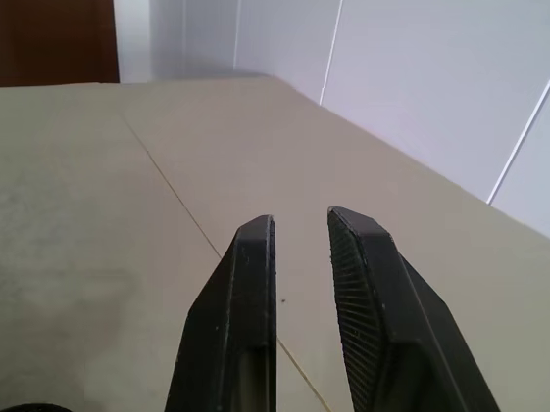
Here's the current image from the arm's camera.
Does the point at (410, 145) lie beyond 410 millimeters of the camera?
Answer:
yep
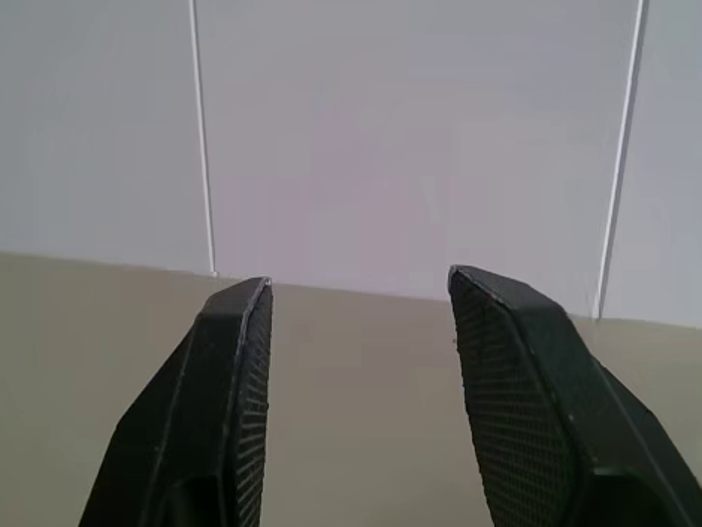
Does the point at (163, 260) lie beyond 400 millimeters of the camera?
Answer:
yep
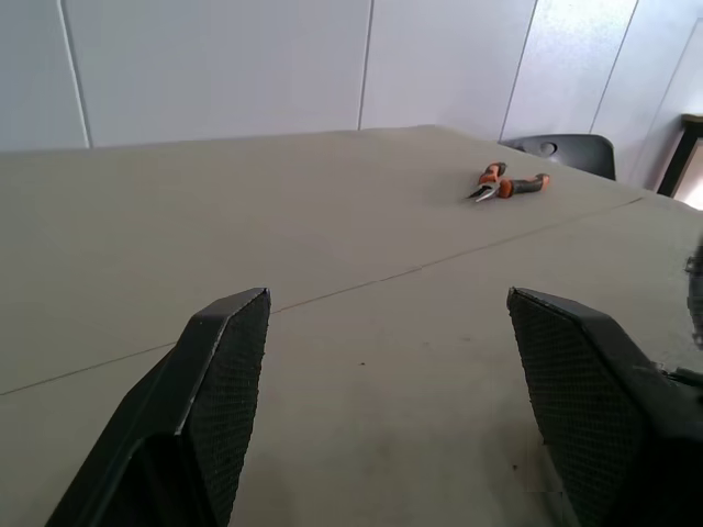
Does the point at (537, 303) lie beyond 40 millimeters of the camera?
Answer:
yep
